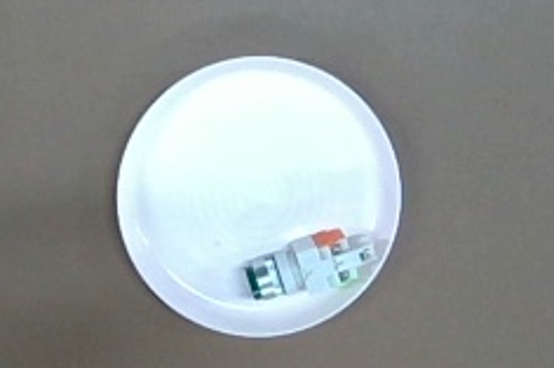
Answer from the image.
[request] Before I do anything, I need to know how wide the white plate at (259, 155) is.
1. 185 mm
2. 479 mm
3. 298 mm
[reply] 1
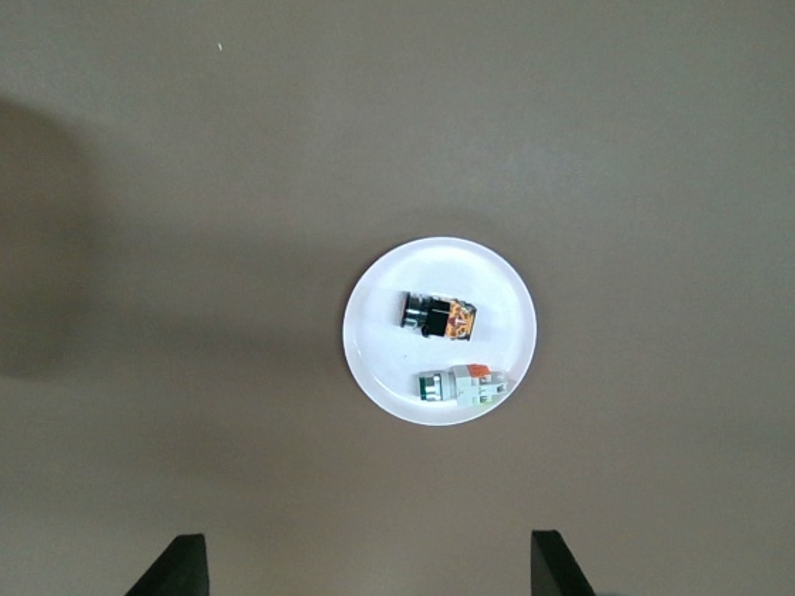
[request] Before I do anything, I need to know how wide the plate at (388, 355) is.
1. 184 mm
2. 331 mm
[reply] 1
